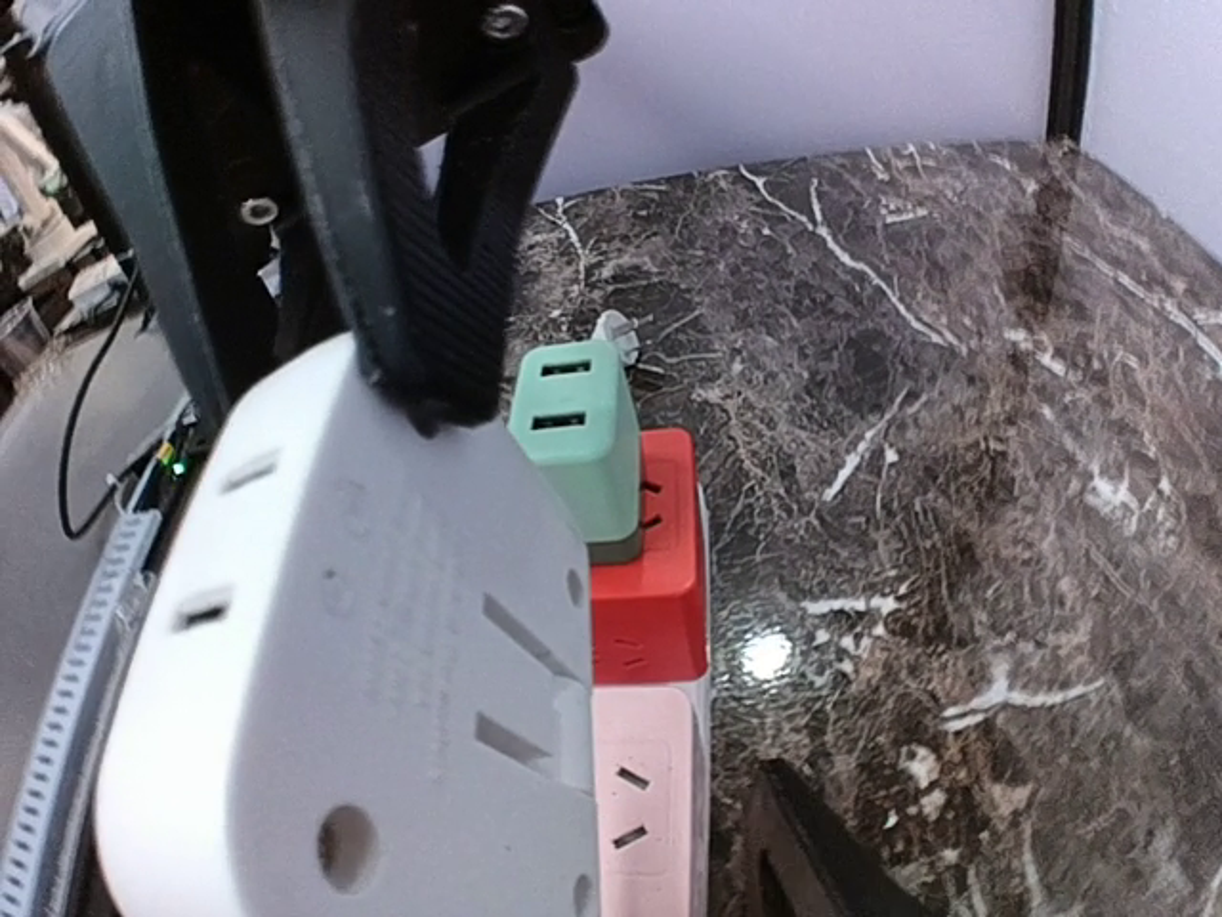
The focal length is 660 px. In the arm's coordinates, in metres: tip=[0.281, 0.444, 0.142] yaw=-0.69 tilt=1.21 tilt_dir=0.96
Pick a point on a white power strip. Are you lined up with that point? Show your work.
White power strip: pixel (350, 734)
Where the gripper would land if it went straight down: (595, 792)
Offset right in the picture ≈ -0.003 m
Offset up in the picture ≈ -0.013 m (measured parallel to the ground, though from here the point appears above the landing spot)
Picture right, in the arm's axes = (cos(yaw), sin(yaw)) = (cos(-0.69), sin(-0.69)) = (0.771, -0.637)
Picture up, in the arm's axes = (-sin(yaw), cos(yaw)) = (0.637, 0.771)
Move = offset right × picture right + offset up × picture up = -0.003 × (0.771, -0.637) + (-0.013) × (0.637, 0.771) = (-0.011, -0.008) m
Goal = tip + move = (0.281, 0.444) + (-0.011, -0.008) = (0.270, 0.436) m
Distance to move = √((-0.011)² + (-0.008)²) = 0.014 m
Lined up (within 0.02 m)? 0.014 < 0.02, so yes
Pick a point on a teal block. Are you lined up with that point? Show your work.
Teal block: pixel (575, 425)
Where the gripper would land if it went straight down: (595, 792)
Offset right in the picture ≈ -0.004 m
Offset up in the picture ≈ 0.081 m
Picture right, in the arm's axes = (cos(yaw), sin(yaw)) = (cos(-0.69), sin(-0.69)) = (0.771, -0.637)
Picture up, in the arm's axes = (-sin(yaw), cos(yaw)) = (0.637, 0.771)
Move = offset right × picture right + offset up × picture up = -0.004 × (0.771, -0.637) + 0.081 × (0.637, 0.771) = (0.049, 0.065) m
Goal = tip + move = (0.281, 0.444) + (0.049, 0.065) = (0.330, 0.509) m
Distance to move = √(0.049² + 0.065²) = 0.081 m
Lined up (within 0.02 m)? 0.081 ≥ 0.02, so no
